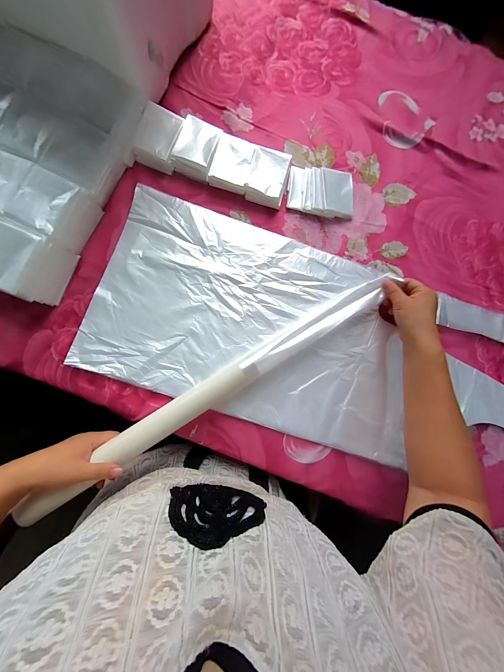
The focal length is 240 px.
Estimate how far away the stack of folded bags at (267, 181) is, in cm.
43.0
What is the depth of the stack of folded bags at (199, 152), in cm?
42.4
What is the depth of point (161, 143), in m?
0.406
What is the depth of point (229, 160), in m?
0.415
